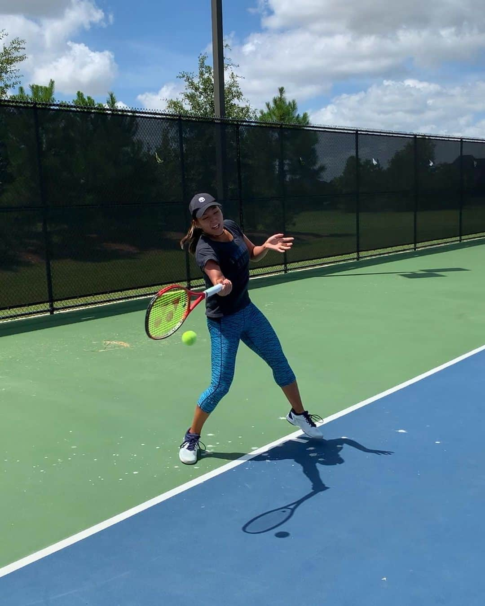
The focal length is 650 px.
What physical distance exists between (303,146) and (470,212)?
25.6ft

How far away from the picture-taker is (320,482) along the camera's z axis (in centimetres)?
396

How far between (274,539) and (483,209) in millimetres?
19097

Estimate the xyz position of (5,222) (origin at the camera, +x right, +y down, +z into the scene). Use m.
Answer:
(-3.26, -1.11, 8.94)

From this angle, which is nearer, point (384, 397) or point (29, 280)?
point (384, 397)

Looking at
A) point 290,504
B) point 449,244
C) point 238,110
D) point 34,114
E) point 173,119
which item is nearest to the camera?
point 290,504

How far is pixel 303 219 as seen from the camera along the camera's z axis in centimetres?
1376

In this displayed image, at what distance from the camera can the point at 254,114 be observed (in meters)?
26.8

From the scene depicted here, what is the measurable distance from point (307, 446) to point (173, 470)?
97 centimetres

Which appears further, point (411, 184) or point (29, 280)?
point (411, 184)

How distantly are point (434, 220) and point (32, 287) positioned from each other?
12.1m

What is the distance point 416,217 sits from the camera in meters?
16.8

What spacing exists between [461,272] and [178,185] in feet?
19.4

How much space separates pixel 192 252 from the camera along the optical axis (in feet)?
14.2

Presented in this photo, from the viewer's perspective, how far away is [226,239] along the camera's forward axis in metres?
4.21

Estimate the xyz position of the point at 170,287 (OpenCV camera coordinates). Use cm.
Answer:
(-44, -10, 396)

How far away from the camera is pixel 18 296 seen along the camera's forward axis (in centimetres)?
918

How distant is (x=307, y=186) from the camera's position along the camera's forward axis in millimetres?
13992

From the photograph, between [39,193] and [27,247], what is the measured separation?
2.58ft

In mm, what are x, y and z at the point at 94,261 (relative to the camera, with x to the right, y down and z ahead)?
(-2276, -648, 10008)

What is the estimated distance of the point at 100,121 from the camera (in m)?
10.2

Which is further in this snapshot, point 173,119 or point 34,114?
point 173,119

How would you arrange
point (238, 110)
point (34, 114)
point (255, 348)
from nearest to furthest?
1. point (255, 348)
2. point (34, 114)
3. point (238, 110)
